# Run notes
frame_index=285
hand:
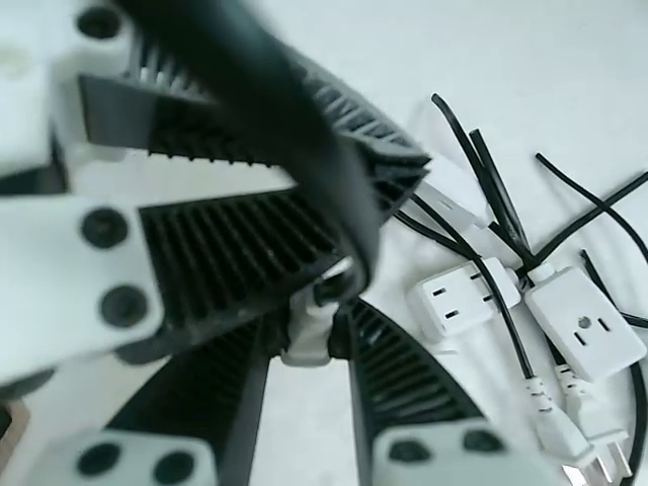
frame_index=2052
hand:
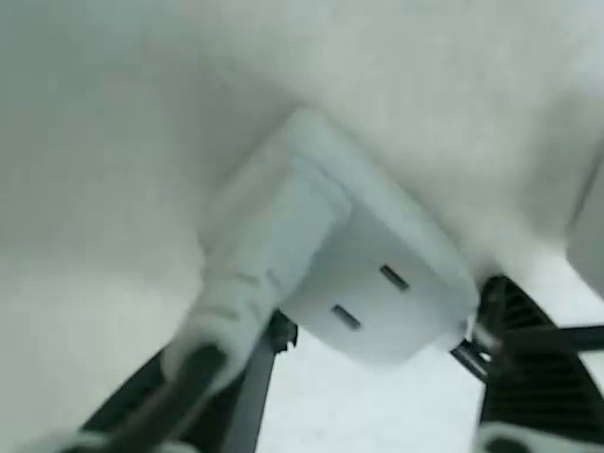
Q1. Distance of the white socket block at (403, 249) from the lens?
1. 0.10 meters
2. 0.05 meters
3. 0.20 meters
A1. 1. 0.10 meters

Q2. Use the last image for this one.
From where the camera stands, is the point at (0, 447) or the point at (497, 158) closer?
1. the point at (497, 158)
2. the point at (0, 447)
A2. 1. the point at (497, 158)

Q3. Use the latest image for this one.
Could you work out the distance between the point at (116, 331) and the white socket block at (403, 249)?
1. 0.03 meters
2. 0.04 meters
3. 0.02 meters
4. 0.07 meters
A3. 4. 0.07 meters

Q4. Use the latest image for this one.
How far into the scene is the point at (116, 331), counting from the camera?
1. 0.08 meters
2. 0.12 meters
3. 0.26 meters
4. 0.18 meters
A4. 2. 0.12 meters

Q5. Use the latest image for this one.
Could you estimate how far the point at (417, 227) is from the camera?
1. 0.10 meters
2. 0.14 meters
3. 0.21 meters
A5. 1. 0.10 meters

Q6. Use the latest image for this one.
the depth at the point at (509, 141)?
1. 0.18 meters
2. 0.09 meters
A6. 2. 0.09 meters

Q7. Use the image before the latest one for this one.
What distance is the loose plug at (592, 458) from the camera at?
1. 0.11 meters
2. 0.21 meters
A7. 2. 0.21 meters

